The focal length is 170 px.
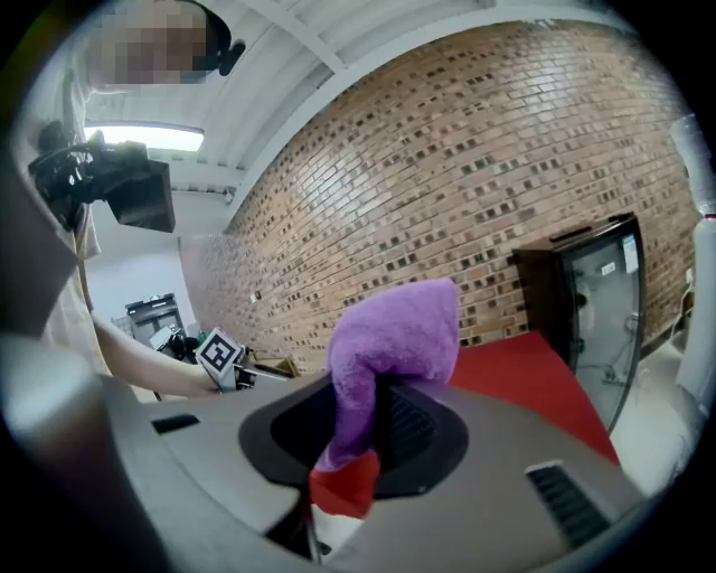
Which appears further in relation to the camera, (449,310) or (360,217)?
(360,217)

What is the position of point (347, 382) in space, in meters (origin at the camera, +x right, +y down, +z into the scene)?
(-0.005, 0.055, 0.085)

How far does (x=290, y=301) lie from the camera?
4.780 feet

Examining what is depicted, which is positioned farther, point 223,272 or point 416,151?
point 223,272

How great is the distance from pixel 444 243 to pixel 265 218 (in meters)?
1.517

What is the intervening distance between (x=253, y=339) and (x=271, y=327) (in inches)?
26.26

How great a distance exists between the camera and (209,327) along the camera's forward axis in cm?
353.2

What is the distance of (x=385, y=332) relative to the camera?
0.306ft

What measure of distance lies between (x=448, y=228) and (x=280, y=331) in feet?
5.700

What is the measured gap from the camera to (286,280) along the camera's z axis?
4.667 ft

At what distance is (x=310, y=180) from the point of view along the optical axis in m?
1.100

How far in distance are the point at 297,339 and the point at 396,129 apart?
1.815 metres

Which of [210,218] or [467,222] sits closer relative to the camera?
[467,222]

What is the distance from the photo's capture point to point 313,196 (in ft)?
3.637

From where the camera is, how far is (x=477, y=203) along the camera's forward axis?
0.662 metres

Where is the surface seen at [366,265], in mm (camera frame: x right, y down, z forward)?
(60, -107, 1021)

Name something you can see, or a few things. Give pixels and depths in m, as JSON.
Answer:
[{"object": "fluffy cloth", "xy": [394, 345], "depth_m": 0.089}]

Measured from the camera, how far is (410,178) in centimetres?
78.9
